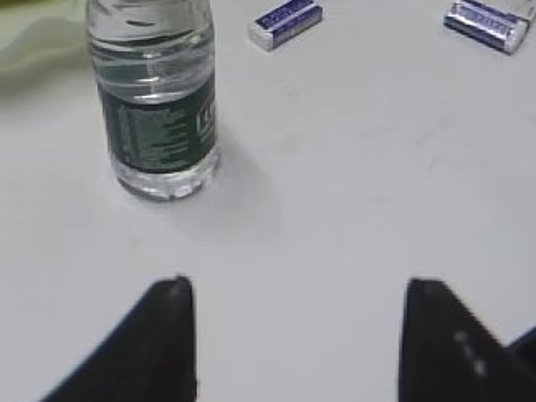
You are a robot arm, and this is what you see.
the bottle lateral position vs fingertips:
Left: 6.1cm.
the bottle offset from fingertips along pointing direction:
25.0cm.
